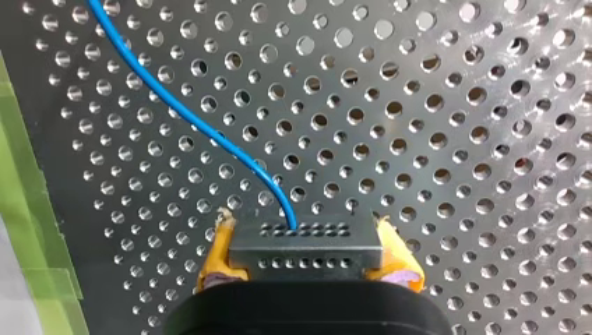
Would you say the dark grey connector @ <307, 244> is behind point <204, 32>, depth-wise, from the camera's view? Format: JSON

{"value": false}

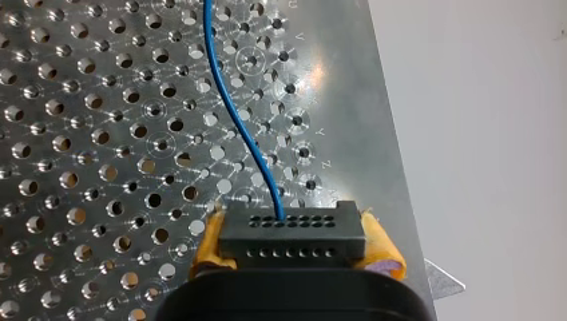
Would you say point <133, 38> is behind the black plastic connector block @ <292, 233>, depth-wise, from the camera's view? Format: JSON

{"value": true}

